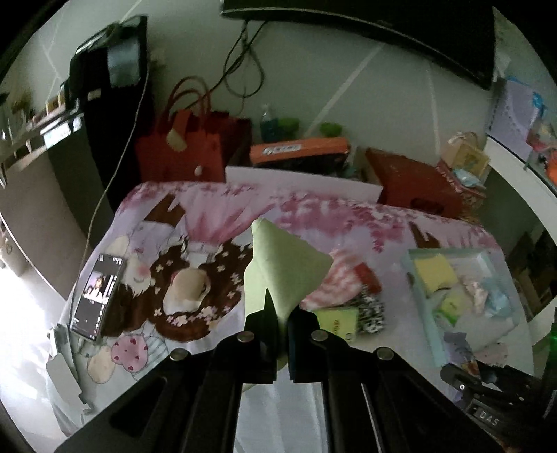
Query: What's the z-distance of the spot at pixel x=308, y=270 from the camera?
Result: Around 0.125 m
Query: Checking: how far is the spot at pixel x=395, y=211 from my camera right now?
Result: Around 0.483 m
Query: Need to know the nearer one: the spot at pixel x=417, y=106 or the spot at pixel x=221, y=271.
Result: The spot at pixel x=221, y=271
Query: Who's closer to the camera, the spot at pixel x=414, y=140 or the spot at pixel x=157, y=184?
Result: The spot at pixel x=157, y=184
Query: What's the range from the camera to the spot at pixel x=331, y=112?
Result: Around 0.638 m
